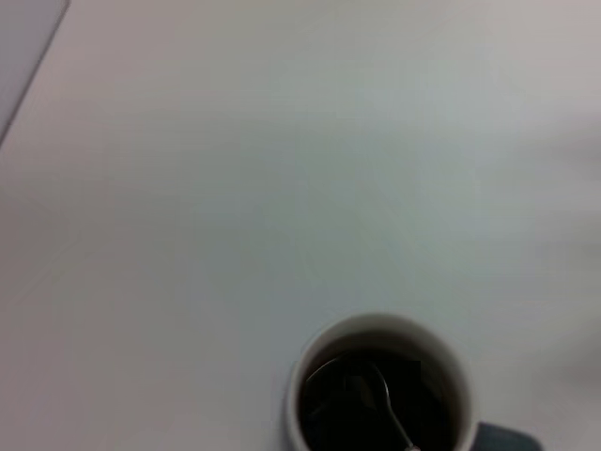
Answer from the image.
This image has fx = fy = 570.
Does the spot at pixel (412, 163) lie farther from the camera than the spot at pixel (482, 383)? (Y/N)

Y

depth of the spot at pixel (122, 91)
[millimetres]

around 458 mm

For my depth test, please say which of the spot at pixel (172, 69) and the spot at pixel (340, 191) is the farther object.

the spot at pixel (172, 69)

What's the distance from my viewpoint to the spot at pixel (444, 28) (millimetres)?

around 470 mm

